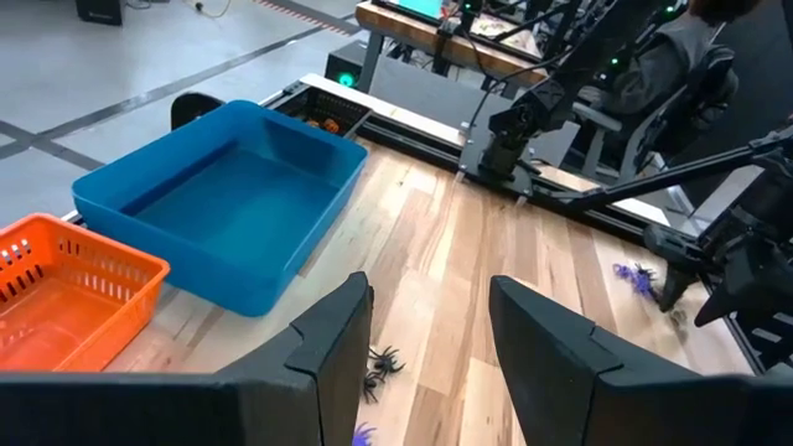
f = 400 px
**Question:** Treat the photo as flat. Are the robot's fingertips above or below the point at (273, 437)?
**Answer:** Above.

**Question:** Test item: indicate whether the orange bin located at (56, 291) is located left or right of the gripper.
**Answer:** Left.

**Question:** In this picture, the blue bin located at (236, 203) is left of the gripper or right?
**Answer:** Left.

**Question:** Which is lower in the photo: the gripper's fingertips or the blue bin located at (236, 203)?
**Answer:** The gripper's fingertips.

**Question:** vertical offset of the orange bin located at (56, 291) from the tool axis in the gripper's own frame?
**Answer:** 10.0 cm down.

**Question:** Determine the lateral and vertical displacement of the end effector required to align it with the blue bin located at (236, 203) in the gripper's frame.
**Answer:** 19.7 cm left / 7.6 cm down.

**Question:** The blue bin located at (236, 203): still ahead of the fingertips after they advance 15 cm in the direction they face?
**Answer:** Yes.

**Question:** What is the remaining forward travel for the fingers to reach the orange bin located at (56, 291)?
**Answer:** 18.0 cm.

